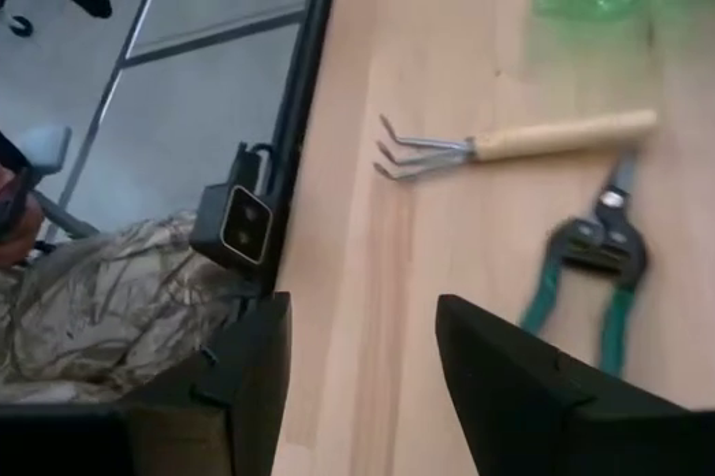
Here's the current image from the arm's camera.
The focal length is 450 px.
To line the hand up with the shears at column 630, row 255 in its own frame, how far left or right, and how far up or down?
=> 0.141 m to the right / 0.029 m down
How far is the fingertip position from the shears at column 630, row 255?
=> 0.180 m
